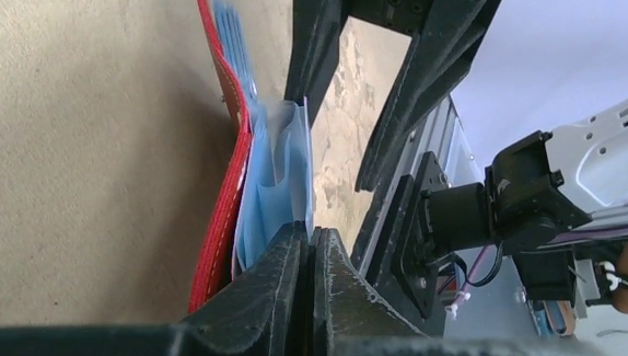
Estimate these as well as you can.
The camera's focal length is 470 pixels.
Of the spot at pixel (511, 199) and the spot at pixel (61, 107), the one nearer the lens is the spot at pixel (61, 107).
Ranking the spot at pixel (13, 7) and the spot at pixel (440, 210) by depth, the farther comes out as the spot at pixel (440, 210).
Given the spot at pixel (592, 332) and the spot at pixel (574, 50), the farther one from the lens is the spot at pixel (592, 332).
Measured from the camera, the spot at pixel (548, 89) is 648 mm away.
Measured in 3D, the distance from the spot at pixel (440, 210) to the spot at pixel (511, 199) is 75 mm.
